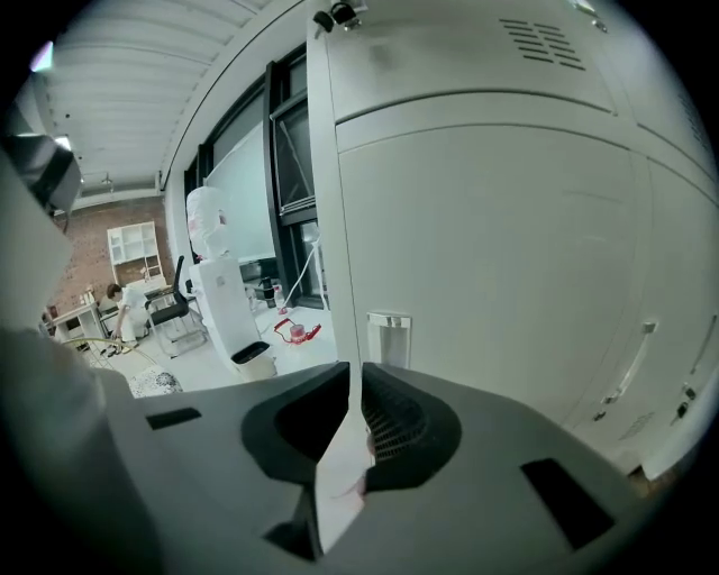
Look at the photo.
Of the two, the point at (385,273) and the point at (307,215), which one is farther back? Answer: The farther one is the point at (307,215).
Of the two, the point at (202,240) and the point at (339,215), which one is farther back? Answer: The farther one is the point at (202,240).
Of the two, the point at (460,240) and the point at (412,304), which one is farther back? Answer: The farther one is the point at (412,304).
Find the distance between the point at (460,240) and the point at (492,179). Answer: Just about 4.6 centimeters.
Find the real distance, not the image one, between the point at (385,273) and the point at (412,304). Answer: Looks like 3.2 centimeters.
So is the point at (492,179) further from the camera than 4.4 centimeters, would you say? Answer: Yes.
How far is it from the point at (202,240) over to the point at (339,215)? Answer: 122.4 centimeters
